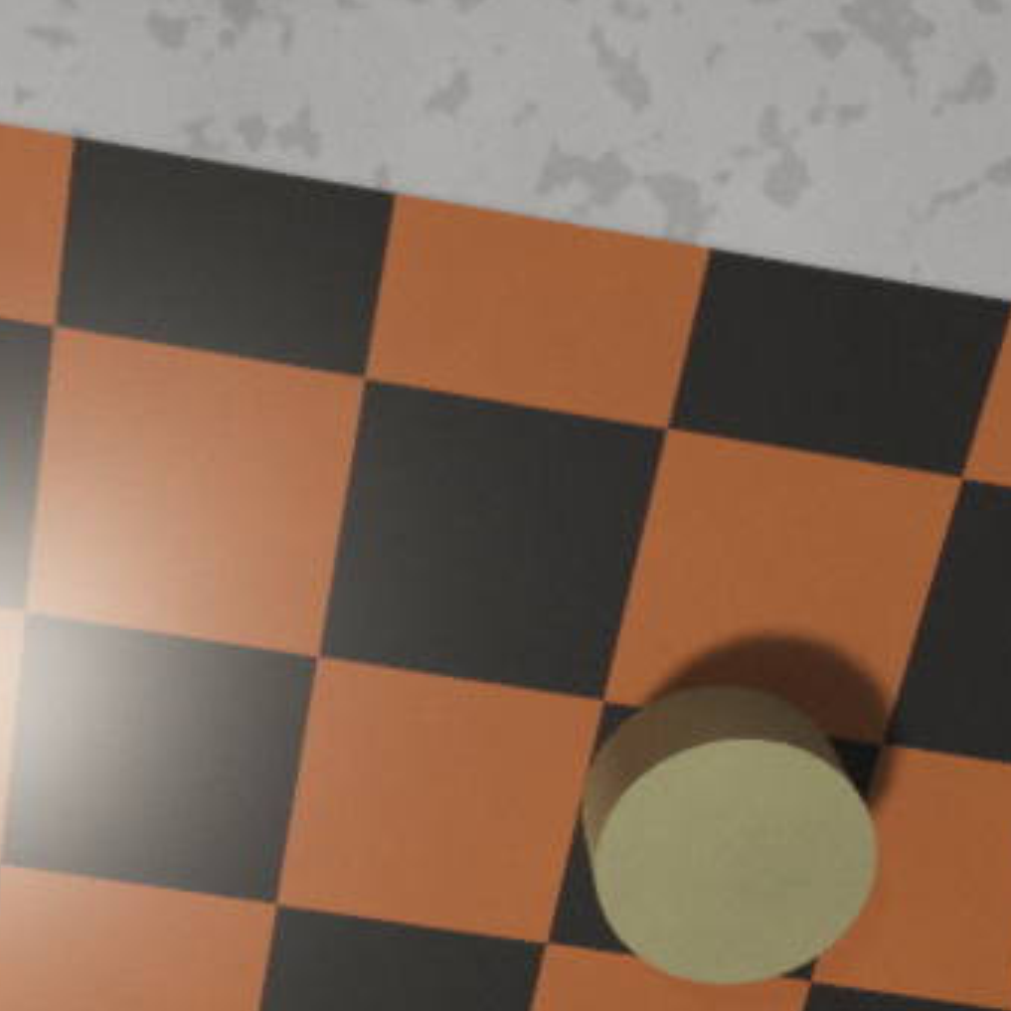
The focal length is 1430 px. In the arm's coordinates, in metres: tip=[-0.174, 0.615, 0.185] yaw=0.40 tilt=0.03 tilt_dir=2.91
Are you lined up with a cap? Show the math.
Cap: at (726, 836)
Spot straight below the gripper: (339, 416)
Offset right in the picture ≈ 0.054 m
Offset up in the picture ≈ -0.059 m
Picture right, in the arm's axes = (cos(yaw), sin(yaw)) = (cos(0.40), sin(0.40)) = (0.921, 0.389)
Picture up, in the arm's axes = (-sin(yaw), cos(yaw)) = (-0.389, 0.921)
Move = offset right × picture right + offset up × picture up = 0.054 × (0.921, 0.389) + (-0.059) × (-0.389, 0.921) = (0.073, -0.033) m
New position = tip + move = (-0.174, 0.615) + (0.073, -0.033) = (-0.101, 0.582) m
Length of the move = √(0.073² + (-0.033)²) = 0.080 m
Lined up (within 0.02 m)? 0.080 ≥ 0.02, so no
